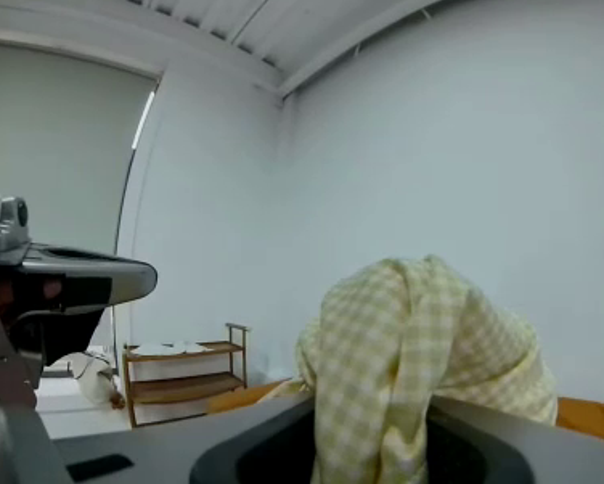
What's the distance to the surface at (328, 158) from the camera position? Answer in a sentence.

The camera is separated from the surface at (328, 158) by 153.7 centimeters.

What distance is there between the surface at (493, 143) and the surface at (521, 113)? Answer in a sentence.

The actual distance between the surface at (493, 143) and the surface at (521, 113) is close to 18.1 centimeters.

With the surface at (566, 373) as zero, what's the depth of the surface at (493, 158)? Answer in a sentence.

The additional distance from the camera to the surface at (493, 158), beyond the surface at (566, 373), is 34.2 centimeters.

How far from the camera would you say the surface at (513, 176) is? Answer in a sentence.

The camera sees the surface at (513, 176) at a depth of 67.1 centimeters.

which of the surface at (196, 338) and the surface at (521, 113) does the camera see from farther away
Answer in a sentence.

Between the surface at (196, 338) and the surface at (521, 113), the one lying at greater depth is the surface at (196, 338).

